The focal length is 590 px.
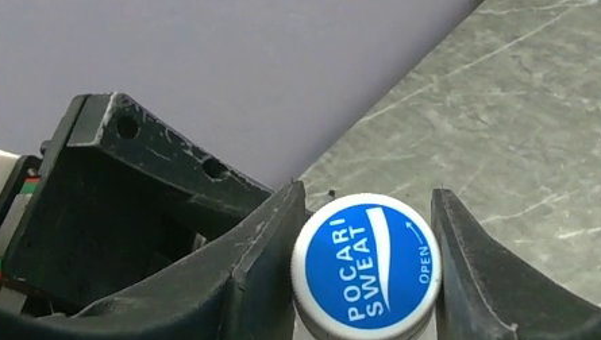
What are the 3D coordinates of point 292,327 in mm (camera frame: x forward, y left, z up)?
(129, 1, -33)

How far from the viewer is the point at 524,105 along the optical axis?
67.0 cm

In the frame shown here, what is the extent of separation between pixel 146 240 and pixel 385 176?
52.6 cm

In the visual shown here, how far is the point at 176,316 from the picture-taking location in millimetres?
71

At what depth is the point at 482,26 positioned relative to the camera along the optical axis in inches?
30.22

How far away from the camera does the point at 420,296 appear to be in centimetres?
11.0

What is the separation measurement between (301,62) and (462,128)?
0.212m

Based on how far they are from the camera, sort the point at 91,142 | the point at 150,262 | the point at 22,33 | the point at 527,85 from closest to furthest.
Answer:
the point at 91,142 < the point at 150,262 < the point at 22,33 < the point at 527,85

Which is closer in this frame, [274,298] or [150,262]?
[274,298]

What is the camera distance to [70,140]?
0.613 ft

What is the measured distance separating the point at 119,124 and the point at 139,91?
45.2 cm

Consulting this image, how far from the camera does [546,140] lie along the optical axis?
0.631 m

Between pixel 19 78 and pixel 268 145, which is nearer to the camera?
pixel 19 78

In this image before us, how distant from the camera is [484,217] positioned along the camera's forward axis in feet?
2.038

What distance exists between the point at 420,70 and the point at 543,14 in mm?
181

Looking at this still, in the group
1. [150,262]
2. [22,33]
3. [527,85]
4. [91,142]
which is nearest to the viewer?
[91,142]

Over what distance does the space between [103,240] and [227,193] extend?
0.041 m

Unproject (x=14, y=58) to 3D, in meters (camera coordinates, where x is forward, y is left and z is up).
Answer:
(0.552, 0.250, 0.100)

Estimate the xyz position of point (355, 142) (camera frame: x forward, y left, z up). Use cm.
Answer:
(76.2, -7.3, 3.6)

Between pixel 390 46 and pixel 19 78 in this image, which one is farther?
pixel 390 46

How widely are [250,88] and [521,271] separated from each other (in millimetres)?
626

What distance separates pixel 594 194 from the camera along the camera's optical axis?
1.878ft

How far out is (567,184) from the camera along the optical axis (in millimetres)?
594
